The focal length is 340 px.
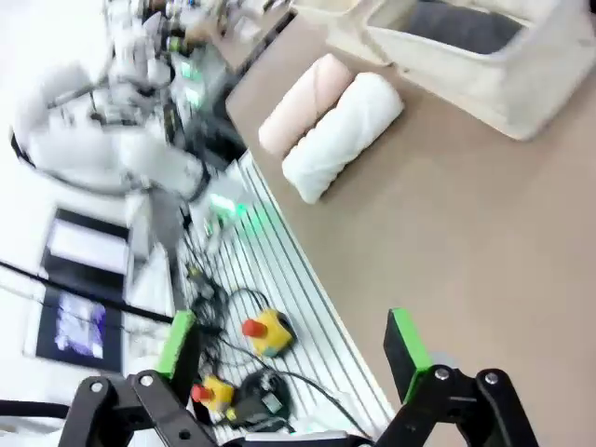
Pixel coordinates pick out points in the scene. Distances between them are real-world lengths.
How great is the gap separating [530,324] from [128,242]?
1.31 meters

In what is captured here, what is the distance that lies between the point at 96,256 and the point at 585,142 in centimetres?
134.6

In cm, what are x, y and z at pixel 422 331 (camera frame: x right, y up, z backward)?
(13.8, -11.3, -35.1)

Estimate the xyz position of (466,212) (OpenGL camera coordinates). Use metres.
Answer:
(0.195, 0.020, -0.362)

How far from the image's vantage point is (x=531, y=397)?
0.24 meters

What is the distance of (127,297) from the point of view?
3.537 feet

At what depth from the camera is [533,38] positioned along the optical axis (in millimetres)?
225

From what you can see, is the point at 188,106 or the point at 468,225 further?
the point at 188,106

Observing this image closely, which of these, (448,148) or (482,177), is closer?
(482,177)

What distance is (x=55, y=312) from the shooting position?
92.6cm

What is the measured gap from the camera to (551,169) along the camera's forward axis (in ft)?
0.97

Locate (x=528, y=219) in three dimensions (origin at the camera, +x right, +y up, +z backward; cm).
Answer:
(24.5, 1.2, -30.4)

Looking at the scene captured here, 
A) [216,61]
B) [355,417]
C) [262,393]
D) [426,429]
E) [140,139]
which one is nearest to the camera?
[426,429]

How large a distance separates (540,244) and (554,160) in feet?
0.33

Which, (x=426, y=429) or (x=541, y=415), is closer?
(x=426, y=429)

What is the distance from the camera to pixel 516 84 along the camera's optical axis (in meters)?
0.27

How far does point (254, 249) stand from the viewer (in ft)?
2.92

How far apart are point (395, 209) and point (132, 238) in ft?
3.75

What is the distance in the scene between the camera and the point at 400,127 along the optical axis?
1.571ft

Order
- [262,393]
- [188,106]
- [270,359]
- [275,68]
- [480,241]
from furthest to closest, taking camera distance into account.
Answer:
[188,106] → [275,68] → [270,359] → [262,393] → [480,241]

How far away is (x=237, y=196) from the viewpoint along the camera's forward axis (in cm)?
100.8

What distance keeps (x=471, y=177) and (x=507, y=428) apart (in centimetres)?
36.0

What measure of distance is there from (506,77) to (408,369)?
0.29 metres
